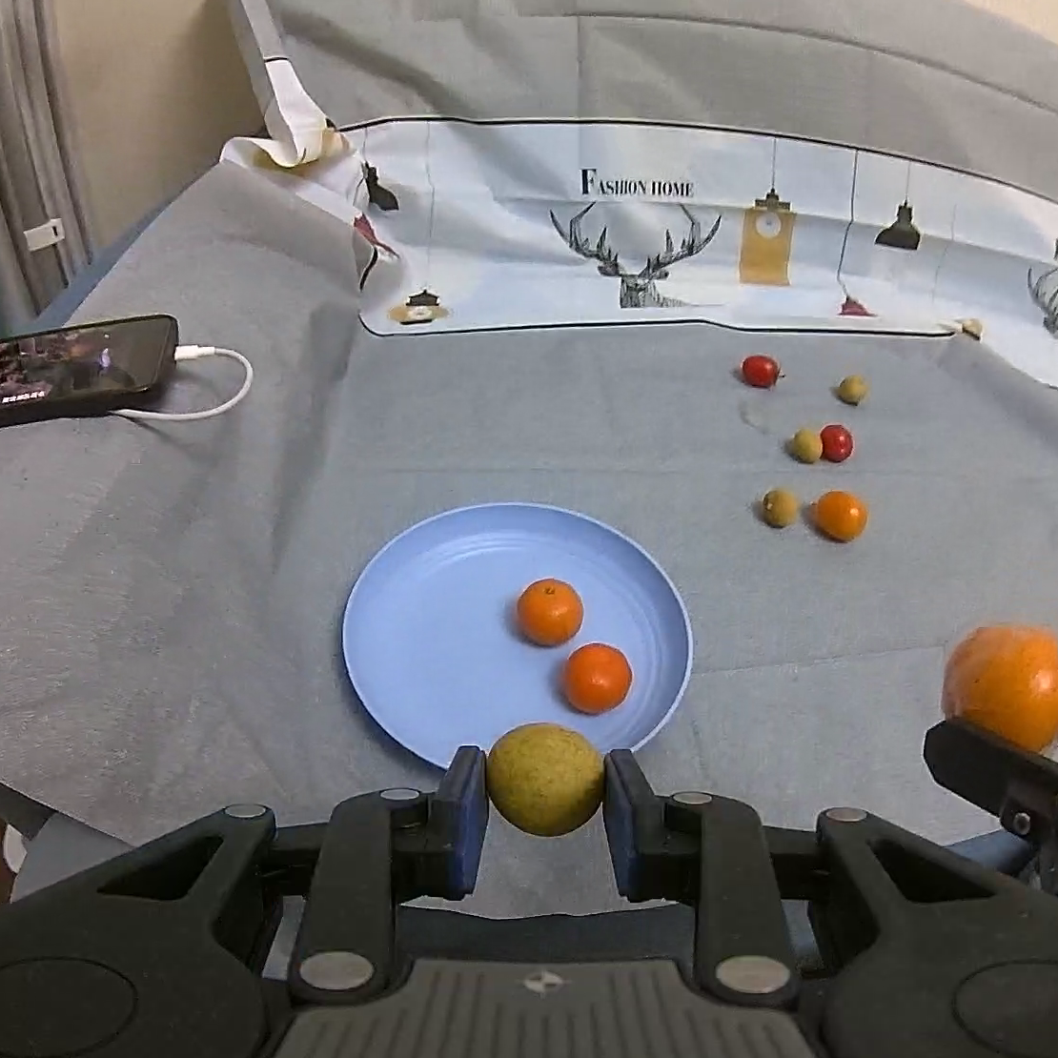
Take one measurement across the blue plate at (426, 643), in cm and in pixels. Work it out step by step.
Physical span ≈ 19.9 cm
Edge pixels: (341, 649), (686, 613)
Apparent span = √((686 − 341)² + (649 − 613)²) = 347 px
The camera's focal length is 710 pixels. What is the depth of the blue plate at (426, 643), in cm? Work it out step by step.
Distance = focal length × physical span / apparent span = 710 × 19.9 / 347 = 40.7 cm
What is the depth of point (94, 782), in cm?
23.0
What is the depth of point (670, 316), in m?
0.664
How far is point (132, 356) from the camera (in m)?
0.314
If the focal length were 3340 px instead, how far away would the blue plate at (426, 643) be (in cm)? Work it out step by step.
Distance = focal length × physical span / apparent span = 3340 × 19.9 / 347 = 191.5 cm
